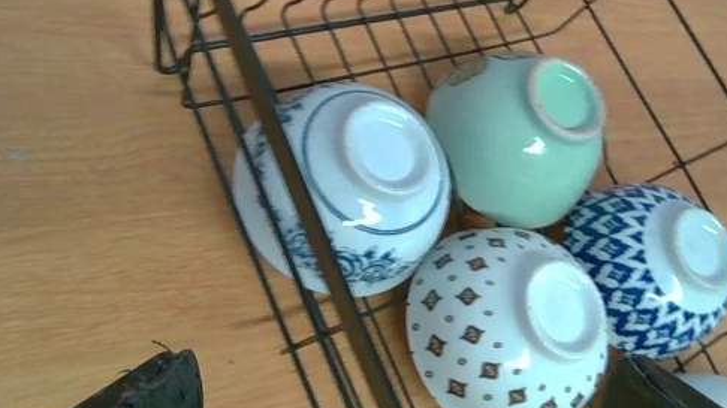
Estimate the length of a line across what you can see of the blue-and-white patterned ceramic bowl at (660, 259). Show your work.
True size: about 10.0 cm
Edge pixels: (623, 188), (695, 342)
Apparent size = sqrt((695 - 623)^2 + (342 - 188)^2) = 170 px
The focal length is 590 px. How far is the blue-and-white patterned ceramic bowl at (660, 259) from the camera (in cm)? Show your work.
Depth = focal length * true size / apparent size = 590 * 10.0 / 170 = 34.7 cm
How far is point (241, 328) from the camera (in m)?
0.295
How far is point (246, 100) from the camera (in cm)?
34.4
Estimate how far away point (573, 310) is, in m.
0.288
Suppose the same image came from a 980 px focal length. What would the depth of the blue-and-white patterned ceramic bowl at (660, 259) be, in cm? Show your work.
Depth = focal length * true size / apparent size = 980 * 10.0 / 170 = 57.6 cm
